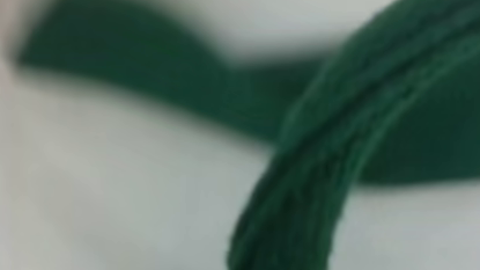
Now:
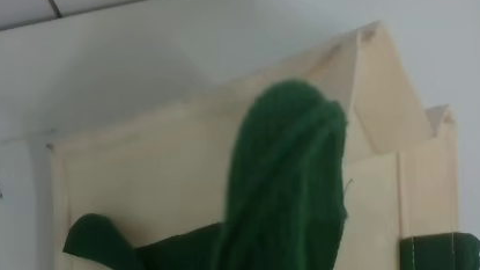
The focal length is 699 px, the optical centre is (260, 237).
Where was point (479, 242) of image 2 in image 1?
out of view
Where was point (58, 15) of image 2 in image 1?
out of view
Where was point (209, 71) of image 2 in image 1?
out of view
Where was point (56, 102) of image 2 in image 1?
out of view
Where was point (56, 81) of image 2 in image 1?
out of view
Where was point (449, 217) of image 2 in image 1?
out of view
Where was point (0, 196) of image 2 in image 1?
out of view
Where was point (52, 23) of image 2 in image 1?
out of view
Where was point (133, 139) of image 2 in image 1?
out of view
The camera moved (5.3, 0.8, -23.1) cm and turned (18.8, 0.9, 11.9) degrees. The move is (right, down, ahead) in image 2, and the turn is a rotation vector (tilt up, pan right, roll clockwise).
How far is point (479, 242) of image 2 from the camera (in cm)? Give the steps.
Match in image 1: out of view, so can't triangulate
Estimated depth ≈ 44.2 cm
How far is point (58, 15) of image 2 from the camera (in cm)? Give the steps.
Match in image 1: out of view, so can't triangulate
Estimated depth ≈ 48.5 cm
